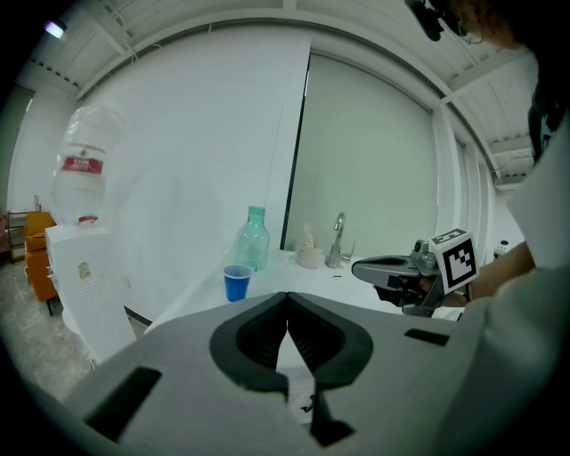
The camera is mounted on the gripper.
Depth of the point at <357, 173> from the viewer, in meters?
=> From the lens, the point at <357, 173> is about 0.780 m away.
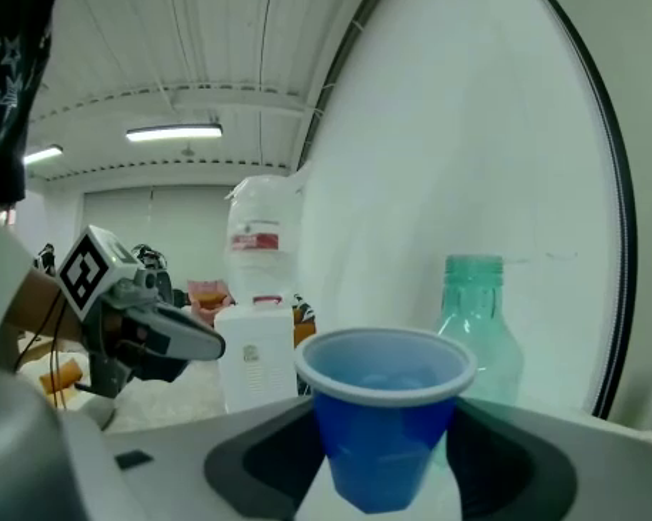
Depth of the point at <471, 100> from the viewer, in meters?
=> From the lens, the point at <471, 100> is about 0.323 m away.
